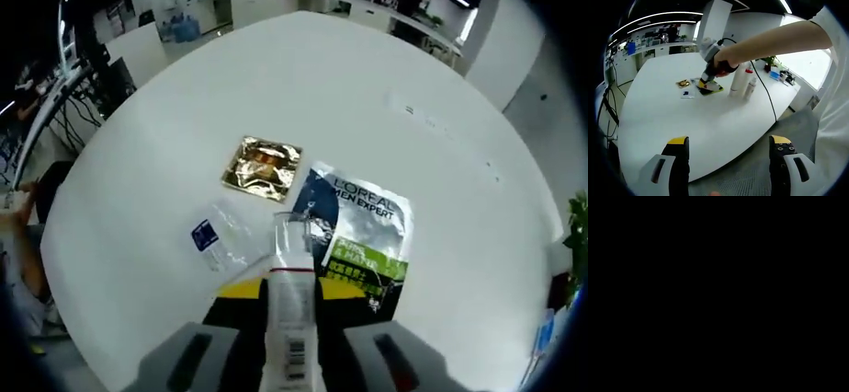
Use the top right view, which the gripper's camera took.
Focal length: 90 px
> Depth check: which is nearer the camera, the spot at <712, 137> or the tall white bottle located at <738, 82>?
The spot at <712, 137>.
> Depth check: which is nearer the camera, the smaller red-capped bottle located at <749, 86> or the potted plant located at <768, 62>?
The smaller red-capped bottle.
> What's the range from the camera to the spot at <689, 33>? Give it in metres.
3.65 m.
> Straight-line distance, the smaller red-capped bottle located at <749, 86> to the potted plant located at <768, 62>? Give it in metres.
0.88 m.
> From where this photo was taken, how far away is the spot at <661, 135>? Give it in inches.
7 in.
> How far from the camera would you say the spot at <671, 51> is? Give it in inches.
86 in.
